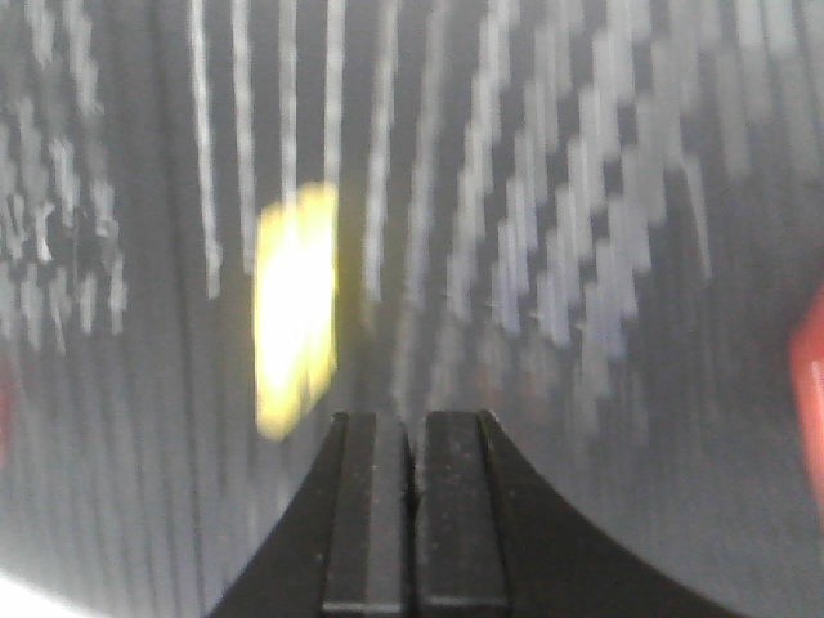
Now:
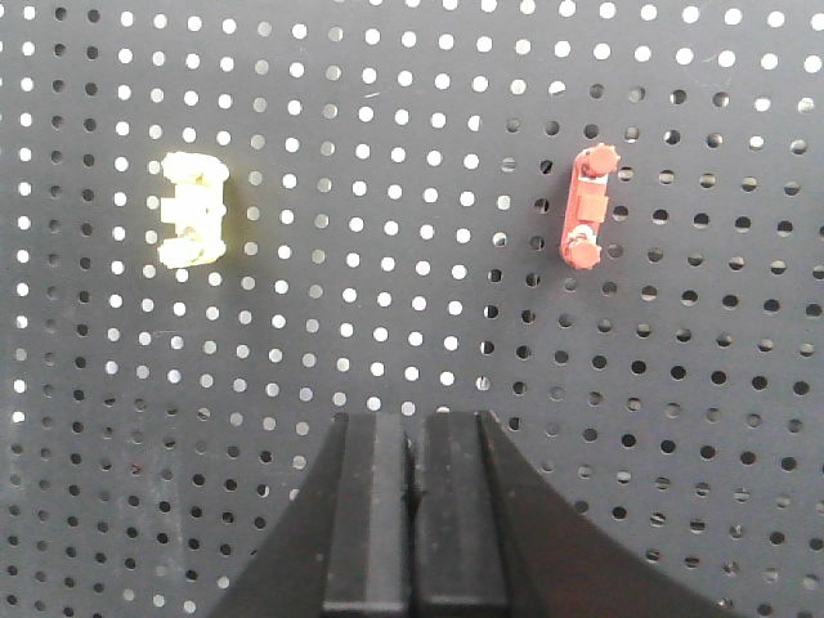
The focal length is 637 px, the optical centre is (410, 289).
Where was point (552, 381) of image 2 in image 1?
[738, 486]
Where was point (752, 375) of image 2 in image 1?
out of view
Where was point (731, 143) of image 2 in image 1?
out of view
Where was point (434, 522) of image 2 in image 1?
on the gripper
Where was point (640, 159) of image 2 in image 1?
out of view
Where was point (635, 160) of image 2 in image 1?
out of view
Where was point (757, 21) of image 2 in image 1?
out of view
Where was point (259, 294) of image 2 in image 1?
[379, 331]
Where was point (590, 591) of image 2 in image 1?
on the gripper
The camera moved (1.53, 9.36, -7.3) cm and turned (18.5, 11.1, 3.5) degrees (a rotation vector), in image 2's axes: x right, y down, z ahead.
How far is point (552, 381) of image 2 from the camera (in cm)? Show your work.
In image 1: (738, 486)
Lens distortion: small
Without the rotation = (738, 486) rotated by (-18.5, -11.1, -3.5) degrees = (650, 696)
Shift in y = 696 - 381 = 315 px
Pixels from centre = 696 - 289 = 407 px
Depth = (focal length × move down - pixels from centre × move ahead) / shift = (637 × 9.36 - 407 × (-7.3)) / 315 = (5962.32 - (-2971.1)) / 315 = 8933.42 / 315 = 28.4 cm
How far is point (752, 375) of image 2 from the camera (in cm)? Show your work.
In image 1: out of view, so can't triangulate
Depth ≈ 27.5 cm
